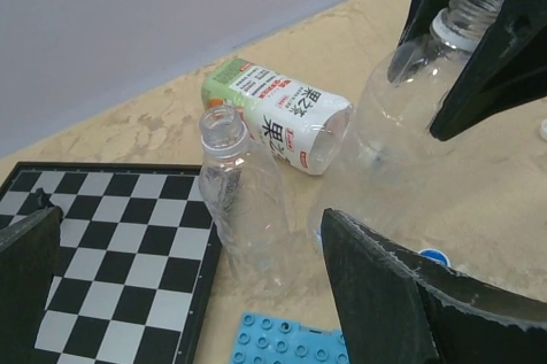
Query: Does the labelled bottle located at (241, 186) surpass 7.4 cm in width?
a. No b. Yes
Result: a
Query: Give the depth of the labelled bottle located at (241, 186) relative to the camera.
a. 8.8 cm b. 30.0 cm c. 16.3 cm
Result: b
